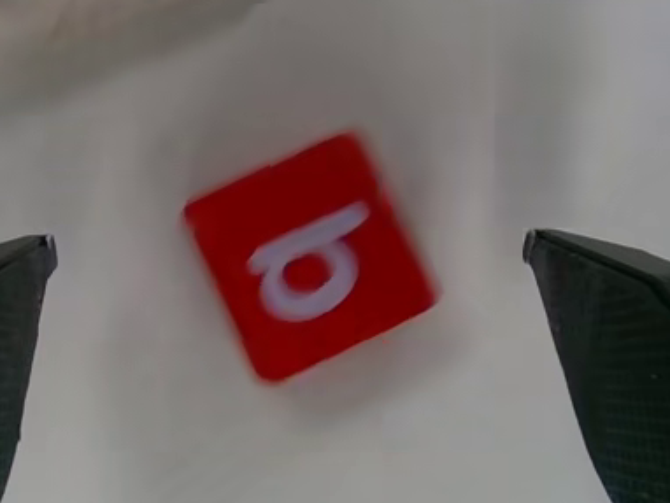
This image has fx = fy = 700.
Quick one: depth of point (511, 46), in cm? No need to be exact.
14 cm
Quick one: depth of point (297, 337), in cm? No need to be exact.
11 cm
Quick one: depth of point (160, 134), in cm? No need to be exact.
12 cm
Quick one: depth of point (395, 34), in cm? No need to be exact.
13 cm
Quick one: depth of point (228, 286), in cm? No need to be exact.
11 cm
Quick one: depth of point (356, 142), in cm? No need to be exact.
13 cm
